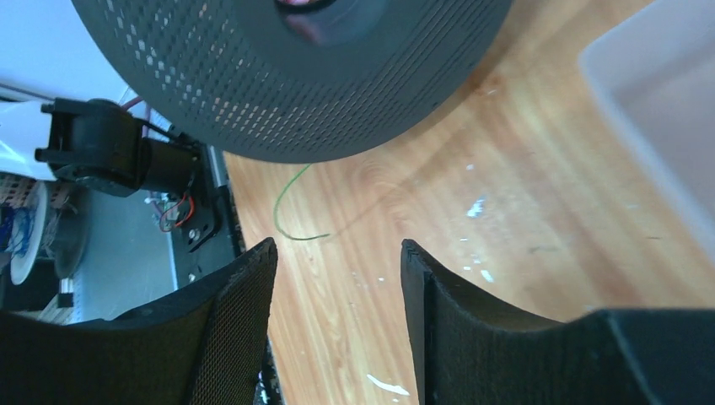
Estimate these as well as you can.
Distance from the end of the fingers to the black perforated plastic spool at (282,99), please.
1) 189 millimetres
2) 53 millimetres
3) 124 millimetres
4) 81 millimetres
4)
